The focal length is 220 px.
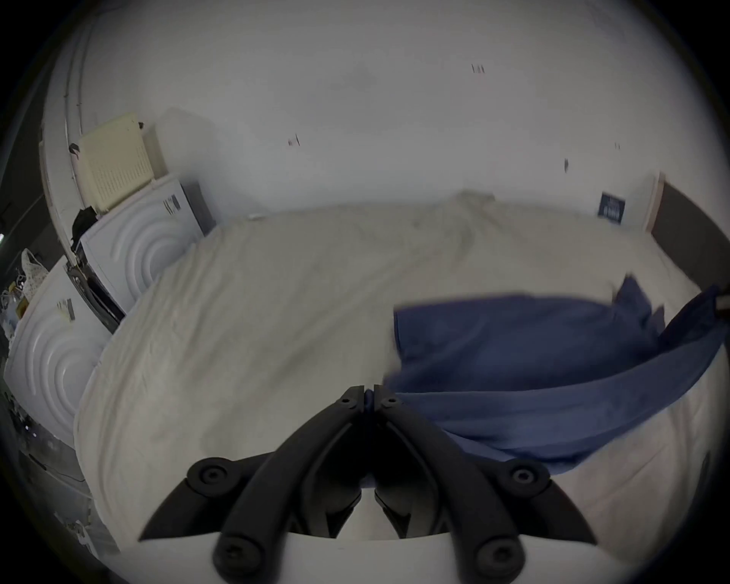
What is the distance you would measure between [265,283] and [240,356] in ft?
0.551

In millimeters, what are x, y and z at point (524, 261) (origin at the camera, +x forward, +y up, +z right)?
(337, 58, 302)

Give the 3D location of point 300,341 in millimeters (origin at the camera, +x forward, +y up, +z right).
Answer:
(278, -67, -87)

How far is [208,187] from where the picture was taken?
2.707ft

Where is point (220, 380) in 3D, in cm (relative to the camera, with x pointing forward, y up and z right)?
(24.3, -12.3, -20.2)

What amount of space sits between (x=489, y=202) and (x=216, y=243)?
34.52 inches

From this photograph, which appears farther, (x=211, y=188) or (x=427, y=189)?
(x=211, y=188)

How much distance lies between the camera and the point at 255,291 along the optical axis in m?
0.384

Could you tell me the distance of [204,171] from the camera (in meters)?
0.762

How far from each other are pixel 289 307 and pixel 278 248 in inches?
9.24

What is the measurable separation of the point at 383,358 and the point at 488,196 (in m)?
0.580

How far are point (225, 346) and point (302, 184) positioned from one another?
684 millimetres

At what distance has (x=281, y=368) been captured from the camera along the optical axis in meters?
0.251

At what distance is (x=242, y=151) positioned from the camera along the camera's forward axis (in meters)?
0.681

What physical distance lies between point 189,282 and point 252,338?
1.187 feet

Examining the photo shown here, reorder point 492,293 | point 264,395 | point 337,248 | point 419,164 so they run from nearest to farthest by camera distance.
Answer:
point 264,395
point 492,293
point 337,248
point 419,164

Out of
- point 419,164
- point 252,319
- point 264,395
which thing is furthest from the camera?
point 419,164

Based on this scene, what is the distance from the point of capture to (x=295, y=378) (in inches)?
9.37

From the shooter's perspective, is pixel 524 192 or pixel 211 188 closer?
pixel 524 192

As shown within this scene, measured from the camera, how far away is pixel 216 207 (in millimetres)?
906

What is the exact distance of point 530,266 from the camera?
0.327 m

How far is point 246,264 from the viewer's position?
0.471 metres

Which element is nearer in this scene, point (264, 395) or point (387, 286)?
point (264, 395)
